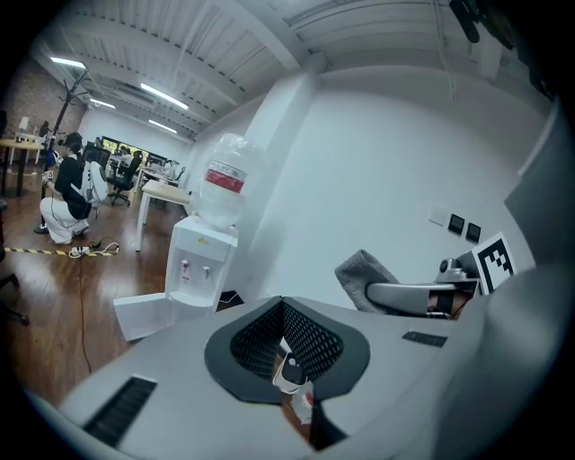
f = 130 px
Between pixel (322, 197) and pixel (323, 259), how far is it? Measure in millimetres.
445mm.
Find the real distance, not the image one, between pixel (322, 292) and pixel (370, 149). Measure in millimetres.
1057mm.
what's the real distance pixel (396, 223) to pixel (357, 181)
Measure in millimetres.
369mm.
Depth estimate for pixel (370, 149), please. Measure in millimetres.
788mm.
Tell me how far into the scene pixel (357, 181) sits, measured from the camera. Measure in millimetres.
828mm.
What's the depth of pixel (322, 292) in this frame? Measure in millimetres.
855mm.
Between pixel (322, 197) and pixel (396, 223), which is nearer the lens?
Pixel (396, 223).
From the camera, how far is pixel (227, 242)? Measure in millimetres.
603mm.
